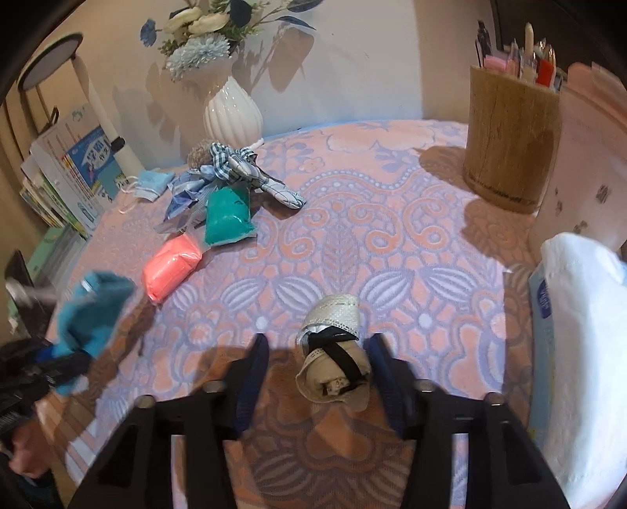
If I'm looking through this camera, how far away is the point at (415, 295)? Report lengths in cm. ~13.5 centimeters
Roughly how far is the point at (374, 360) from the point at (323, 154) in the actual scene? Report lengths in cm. ~24.4 centimeters
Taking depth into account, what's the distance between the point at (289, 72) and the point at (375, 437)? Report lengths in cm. ~46.7 centimeters
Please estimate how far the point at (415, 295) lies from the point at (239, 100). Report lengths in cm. ~34.5 centimeters
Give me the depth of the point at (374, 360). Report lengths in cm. ~10.7 centimeters
